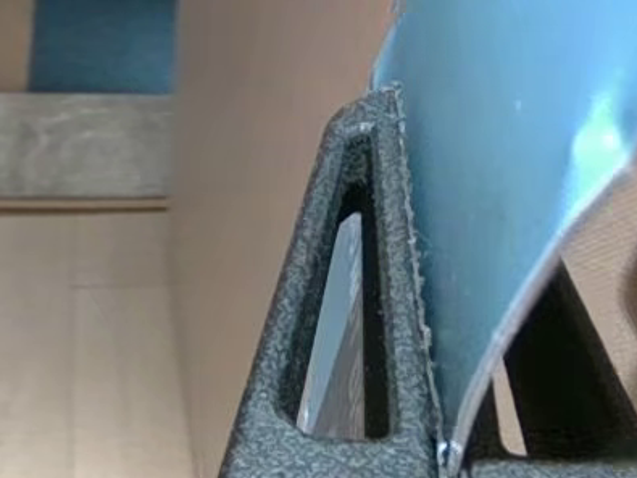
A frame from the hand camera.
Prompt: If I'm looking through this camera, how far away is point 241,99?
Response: 729 mm

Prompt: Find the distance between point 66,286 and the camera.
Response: 1266 mm

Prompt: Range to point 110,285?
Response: 1277 mm

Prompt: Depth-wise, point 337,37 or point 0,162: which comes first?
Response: Point 337,37

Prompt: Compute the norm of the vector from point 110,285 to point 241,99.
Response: 604 mm

